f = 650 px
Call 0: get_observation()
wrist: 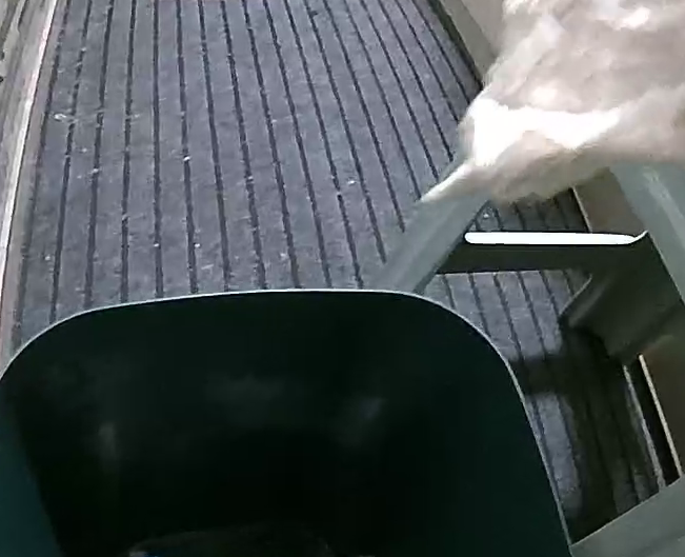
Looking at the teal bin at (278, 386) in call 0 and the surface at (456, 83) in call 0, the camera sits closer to the teal bin at (278, 386) in call 0.
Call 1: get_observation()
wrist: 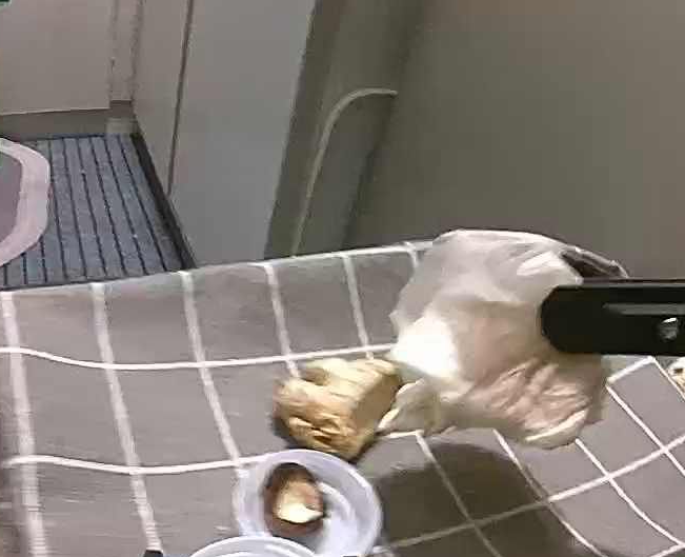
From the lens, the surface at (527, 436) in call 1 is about 17 cm away.
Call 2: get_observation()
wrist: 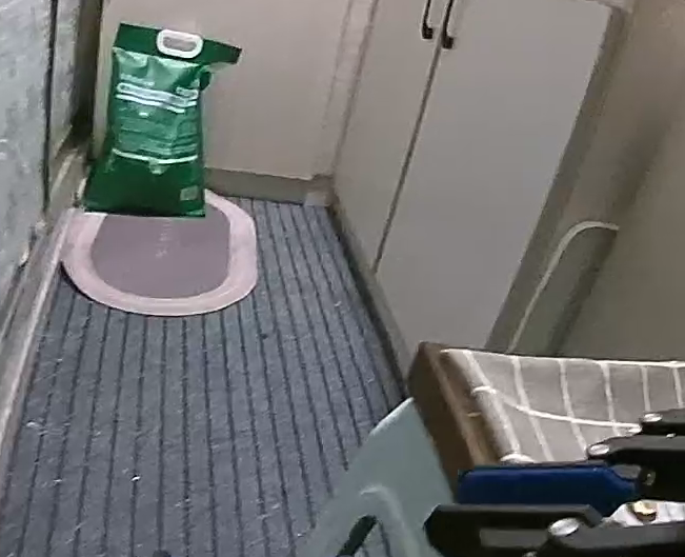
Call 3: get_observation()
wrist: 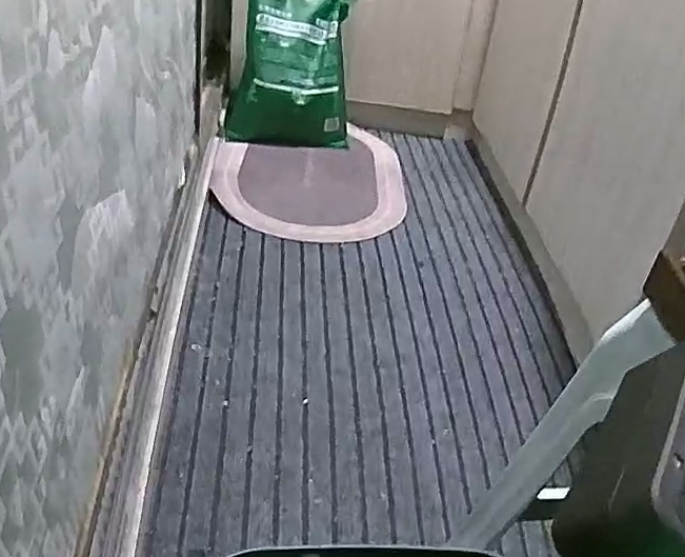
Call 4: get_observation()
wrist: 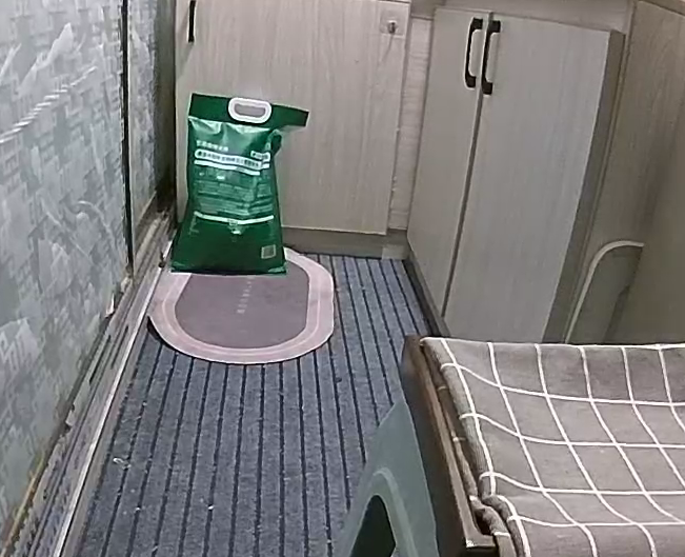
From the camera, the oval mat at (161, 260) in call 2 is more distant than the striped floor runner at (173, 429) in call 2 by 38 cm.
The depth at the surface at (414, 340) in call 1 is 18 cm.
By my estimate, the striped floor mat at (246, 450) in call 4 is 96 cm from the camera.
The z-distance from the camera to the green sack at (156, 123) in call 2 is 132 cm.
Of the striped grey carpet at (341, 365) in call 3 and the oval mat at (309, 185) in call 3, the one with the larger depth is the oval mat.
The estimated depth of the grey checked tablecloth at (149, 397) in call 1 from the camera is 20 cm.
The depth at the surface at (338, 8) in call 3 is 134 cm.
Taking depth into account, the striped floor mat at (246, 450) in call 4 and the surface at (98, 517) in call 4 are 26 cm apart.
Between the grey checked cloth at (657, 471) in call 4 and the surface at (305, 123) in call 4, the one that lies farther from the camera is the surface at (305, 123) in call 4.
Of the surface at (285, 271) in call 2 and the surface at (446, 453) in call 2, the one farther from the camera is the surface at (285, 271) in call 2.
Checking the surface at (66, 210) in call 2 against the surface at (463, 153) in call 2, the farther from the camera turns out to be the surface at (66, 210) in call 2.
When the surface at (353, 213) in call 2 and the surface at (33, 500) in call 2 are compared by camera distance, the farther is the surface at (353, 213) in call 2.
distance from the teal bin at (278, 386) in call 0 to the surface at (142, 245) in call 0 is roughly 35 cm
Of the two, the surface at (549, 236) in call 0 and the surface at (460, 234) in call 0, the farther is the surface at (549, 236) in call 0.
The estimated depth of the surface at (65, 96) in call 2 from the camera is 129 cm.
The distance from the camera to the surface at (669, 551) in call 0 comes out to 21 cm.
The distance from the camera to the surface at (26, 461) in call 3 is 33 cm.
